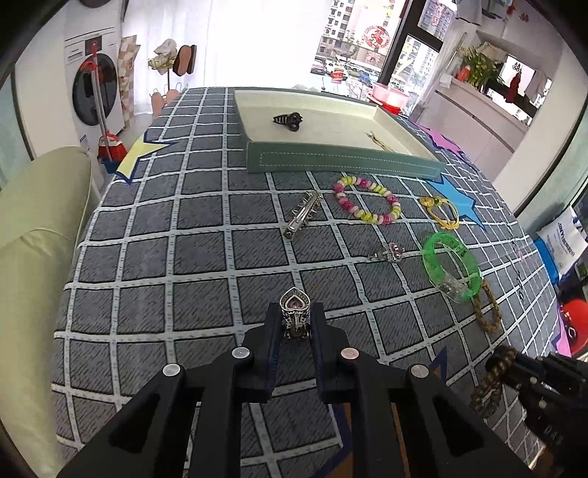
Measure how much further back the long silver spiked hair clip near [301, 217] is relative to the grey checked tablecloth near [154, 257]. Round it.
=> 4 cm.
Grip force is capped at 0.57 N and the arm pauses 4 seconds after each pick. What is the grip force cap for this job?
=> 0.57 N
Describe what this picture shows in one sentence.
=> A black two-fingered gripper holds a small silver ornament over a table with a grey checked cloth, where bracelets, a silver clip and a shallow box are laid out in a bright room.
How far would I have to move to get from pixel [369, 90] to the point near [295, 303] in a straight line? Round it.
=> 234 cm.
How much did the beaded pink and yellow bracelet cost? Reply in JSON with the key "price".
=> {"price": "can't tell from the photo"}
Check the photo: how much farther is the thin gold pin near [379, 142] than the point near [390, 254]? Round it.
=> 14 cm.
Compute the depth of the point near [295, 303] in camera coordinates. Round it.
=> 13 cm.
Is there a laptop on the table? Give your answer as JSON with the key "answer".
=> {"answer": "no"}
